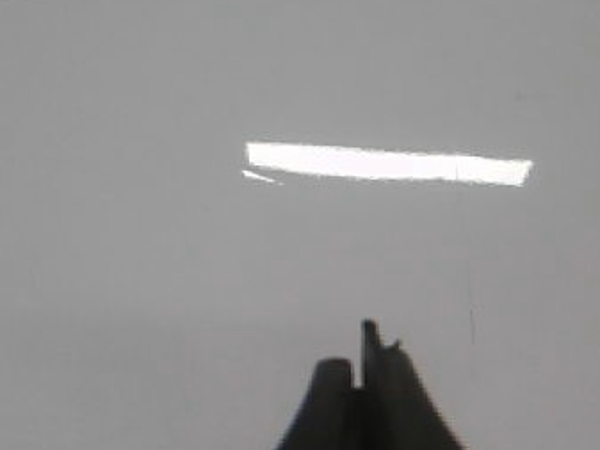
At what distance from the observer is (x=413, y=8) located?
0.361m

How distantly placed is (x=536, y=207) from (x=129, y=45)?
7.12 inches

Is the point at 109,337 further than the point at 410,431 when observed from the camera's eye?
Yes

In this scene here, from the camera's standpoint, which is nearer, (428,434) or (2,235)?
(428,434)

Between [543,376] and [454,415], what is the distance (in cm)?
4.0

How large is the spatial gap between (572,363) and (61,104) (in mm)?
234

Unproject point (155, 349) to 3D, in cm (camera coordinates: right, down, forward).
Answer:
(-5.8, 5.0, 35.9)

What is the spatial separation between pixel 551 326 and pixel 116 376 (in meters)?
0.177

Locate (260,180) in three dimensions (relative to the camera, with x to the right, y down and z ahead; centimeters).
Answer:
(-1.6, -1.8, 36.0)

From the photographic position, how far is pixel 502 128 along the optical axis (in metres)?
0.359

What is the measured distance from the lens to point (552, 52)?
36.0cm

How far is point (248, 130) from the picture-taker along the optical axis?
36.1cm

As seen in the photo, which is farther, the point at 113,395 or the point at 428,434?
the point at 113,395

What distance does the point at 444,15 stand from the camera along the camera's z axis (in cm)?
36.1

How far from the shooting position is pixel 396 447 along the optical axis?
0.088 meters

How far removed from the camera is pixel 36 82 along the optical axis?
36.3cm

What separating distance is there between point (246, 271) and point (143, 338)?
0.161 feet

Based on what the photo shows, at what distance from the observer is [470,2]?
0.361 meters

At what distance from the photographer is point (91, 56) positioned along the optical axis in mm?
363

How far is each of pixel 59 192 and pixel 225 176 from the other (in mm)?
67

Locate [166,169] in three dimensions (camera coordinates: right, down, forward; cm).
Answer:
(-5.4, -2.3, 36.1)
